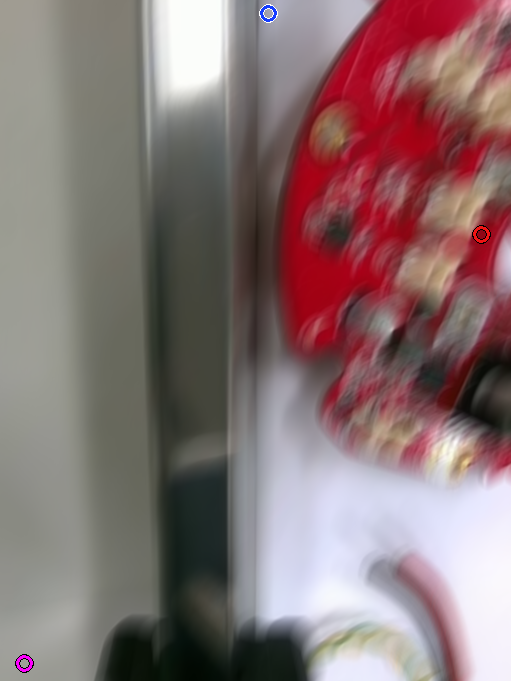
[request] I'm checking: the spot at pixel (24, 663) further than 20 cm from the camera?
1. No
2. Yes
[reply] 1. No
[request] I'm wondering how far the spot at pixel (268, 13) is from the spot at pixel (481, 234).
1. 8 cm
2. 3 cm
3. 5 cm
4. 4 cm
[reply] 3. 5 cm
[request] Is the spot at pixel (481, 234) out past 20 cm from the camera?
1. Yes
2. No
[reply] 2. No
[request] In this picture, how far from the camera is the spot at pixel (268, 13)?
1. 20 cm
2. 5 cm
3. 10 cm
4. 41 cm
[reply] 3. 10 cm
